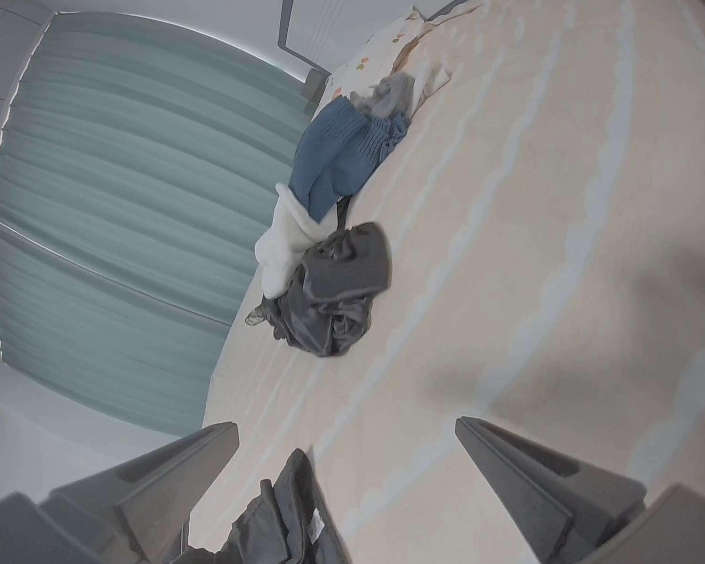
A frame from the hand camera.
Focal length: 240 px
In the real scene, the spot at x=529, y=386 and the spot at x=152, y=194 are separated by 1796 millimeters, point to point.
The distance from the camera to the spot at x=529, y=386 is 88 millimeters.
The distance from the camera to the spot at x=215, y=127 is 1168 millimeters.
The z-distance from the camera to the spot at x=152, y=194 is 1154 millimeters.
